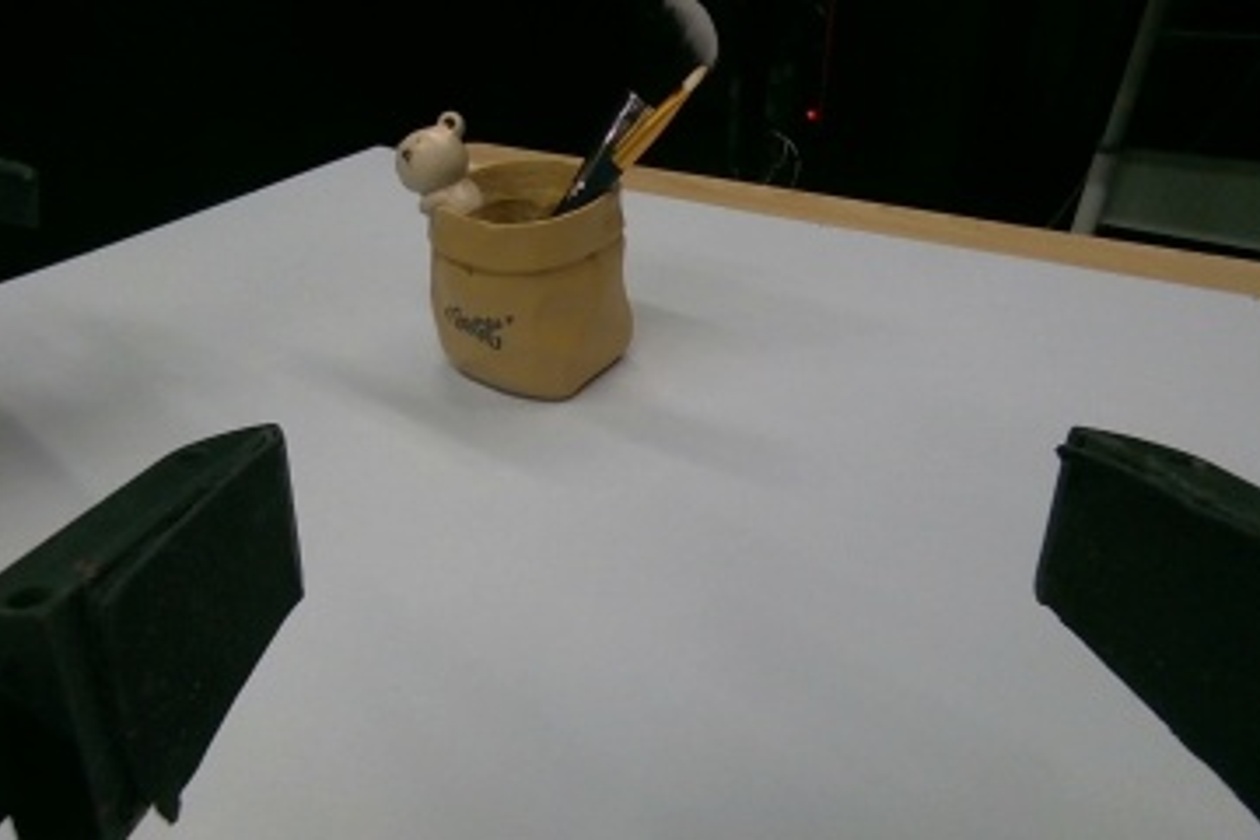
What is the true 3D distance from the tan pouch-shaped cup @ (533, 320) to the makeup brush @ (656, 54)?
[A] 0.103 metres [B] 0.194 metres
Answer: A
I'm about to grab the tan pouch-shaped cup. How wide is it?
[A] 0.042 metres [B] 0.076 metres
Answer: B
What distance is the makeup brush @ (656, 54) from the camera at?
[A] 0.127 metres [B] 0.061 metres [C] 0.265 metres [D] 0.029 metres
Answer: C
